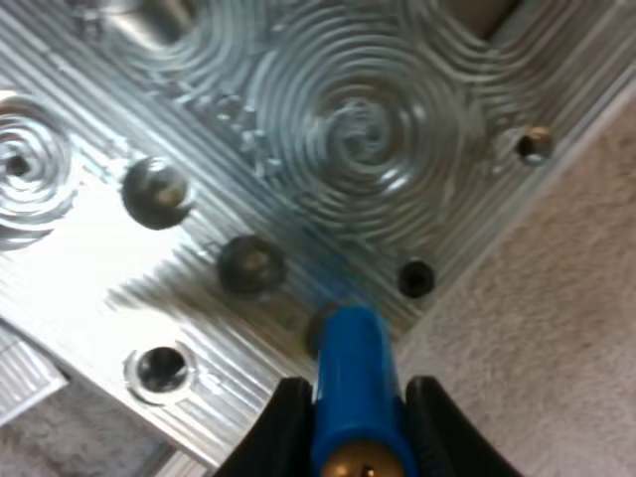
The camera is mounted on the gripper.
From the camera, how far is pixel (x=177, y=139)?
Roughly 15.1 cm from the viewpoint.
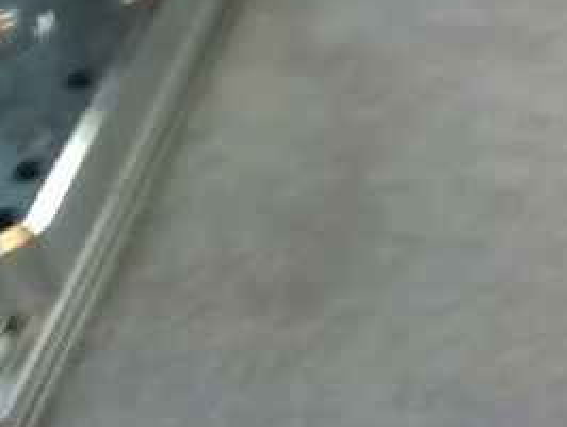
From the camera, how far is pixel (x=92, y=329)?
Roughly 42.9 cm from the viewpoint.
